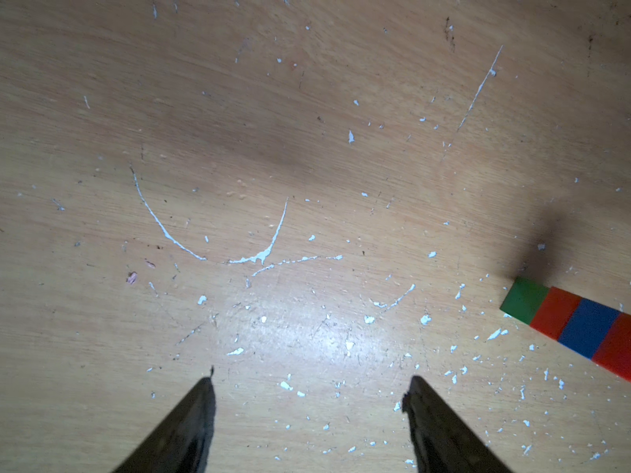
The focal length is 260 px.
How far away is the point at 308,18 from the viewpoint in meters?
0.167

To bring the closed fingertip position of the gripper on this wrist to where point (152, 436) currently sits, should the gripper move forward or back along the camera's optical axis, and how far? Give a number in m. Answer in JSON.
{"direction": "back", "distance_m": 0.028}

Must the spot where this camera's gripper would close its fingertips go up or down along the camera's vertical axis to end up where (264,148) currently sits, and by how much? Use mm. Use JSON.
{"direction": "up", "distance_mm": 106}

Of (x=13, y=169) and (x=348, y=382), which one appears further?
(x=348, y=382)

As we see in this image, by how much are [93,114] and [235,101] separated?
83 mm

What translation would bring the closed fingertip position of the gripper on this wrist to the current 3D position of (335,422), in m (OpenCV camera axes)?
(0.021, 0.100, 0.135)

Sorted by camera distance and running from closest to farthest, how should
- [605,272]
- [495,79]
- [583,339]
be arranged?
1. [583,339]
2. [495,79]
3. [605,272]

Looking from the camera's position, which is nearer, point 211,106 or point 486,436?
point 211,106

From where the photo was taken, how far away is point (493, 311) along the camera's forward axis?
241mm

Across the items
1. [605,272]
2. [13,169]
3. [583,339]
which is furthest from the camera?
[605,272]

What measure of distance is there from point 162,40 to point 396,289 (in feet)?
0.732

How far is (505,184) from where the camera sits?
8.62 inches

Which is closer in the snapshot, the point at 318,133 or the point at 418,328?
the point at 318,133

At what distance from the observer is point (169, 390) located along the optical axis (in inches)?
7.58

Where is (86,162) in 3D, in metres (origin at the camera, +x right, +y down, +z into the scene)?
(-0.139, -0.042, 0.156)

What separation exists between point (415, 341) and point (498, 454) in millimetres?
171

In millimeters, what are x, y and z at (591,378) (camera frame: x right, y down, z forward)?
(286, 138, 284)

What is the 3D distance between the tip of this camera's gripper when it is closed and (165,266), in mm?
132

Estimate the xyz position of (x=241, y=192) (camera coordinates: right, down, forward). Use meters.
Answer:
(-0.050, -0.028, 0.178)

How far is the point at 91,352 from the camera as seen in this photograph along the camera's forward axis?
17.6cm

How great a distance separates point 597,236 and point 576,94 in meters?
0.119

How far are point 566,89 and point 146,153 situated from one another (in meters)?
0.309

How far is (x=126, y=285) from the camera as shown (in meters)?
0.173

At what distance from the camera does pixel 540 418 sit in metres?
0.280

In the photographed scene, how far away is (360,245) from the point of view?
20.3 centimetres

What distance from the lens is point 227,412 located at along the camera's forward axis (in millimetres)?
206

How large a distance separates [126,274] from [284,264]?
4.17 inches
